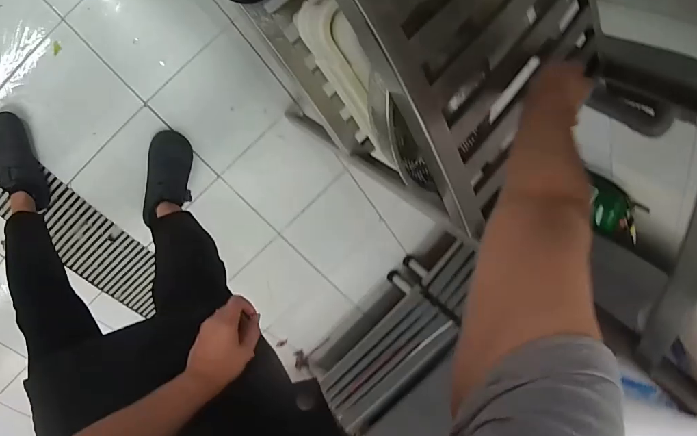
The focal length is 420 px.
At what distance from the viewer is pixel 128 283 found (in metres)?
1.159

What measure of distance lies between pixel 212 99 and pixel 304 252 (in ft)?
2.106

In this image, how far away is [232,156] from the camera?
44.71 inches

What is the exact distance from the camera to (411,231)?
5.838 feet

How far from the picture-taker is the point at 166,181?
1041 millimetres

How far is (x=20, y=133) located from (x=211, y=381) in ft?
2.594

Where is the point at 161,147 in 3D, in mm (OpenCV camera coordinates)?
(-480, -180, 1000)

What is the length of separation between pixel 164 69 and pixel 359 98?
0.567 metres

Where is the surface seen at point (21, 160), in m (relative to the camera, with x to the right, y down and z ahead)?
(-0.787, -0.125, 0.792)

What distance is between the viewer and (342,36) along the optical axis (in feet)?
1.903

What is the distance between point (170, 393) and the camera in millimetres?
450

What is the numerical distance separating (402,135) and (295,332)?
1206mm

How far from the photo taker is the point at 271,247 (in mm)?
1348

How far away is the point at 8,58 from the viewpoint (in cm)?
68.1

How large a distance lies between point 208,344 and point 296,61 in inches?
20.91

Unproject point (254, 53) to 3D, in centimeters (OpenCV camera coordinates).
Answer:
(-23.9, -43.6, 103.5)

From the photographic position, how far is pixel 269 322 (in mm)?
1549
